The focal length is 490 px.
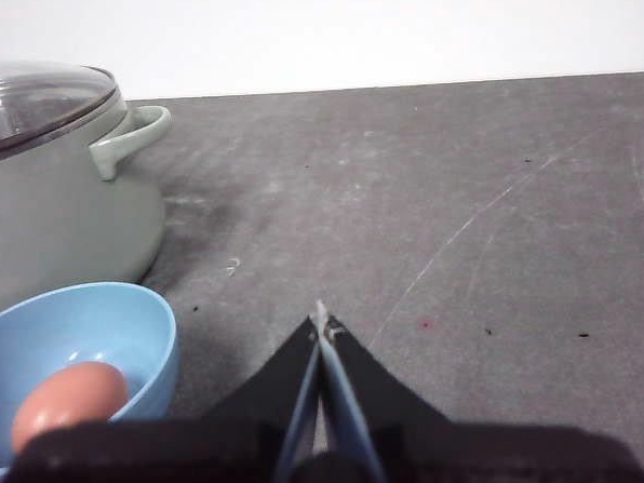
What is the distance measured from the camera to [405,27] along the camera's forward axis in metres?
0.709

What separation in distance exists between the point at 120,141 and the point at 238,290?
132 millimetres

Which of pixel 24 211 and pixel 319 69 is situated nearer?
pixel 24 211

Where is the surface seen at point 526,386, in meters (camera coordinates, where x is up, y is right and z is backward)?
(-0.077, 0.109, -0.263)

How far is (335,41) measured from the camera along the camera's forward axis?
2.426ft

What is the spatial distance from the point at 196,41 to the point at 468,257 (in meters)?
0.614

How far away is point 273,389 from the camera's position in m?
0.089

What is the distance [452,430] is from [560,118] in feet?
1.961

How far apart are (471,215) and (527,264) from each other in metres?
0.076

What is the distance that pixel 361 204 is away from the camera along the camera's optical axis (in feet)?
1.480

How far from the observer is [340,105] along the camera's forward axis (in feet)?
2.315

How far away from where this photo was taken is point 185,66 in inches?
31.66

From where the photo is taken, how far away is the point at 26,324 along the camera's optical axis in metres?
0.276

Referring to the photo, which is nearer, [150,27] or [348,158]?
[348,158]

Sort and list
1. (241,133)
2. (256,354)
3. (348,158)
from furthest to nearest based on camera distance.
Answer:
(241,133) → (348,158) → (256,354)

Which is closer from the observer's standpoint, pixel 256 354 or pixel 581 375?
pixel 581 375

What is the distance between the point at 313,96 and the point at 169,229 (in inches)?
15.62

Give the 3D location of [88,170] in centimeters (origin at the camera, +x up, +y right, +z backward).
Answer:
(4.4, -14.3, -30.0)

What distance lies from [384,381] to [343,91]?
2.372ft

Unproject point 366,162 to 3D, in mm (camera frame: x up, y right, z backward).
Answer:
(86, 49, -530)

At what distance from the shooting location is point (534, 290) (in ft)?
1.067

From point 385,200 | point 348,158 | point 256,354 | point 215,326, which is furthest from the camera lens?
point 348,158

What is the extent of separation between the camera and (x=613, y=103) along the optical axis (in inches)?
23.24
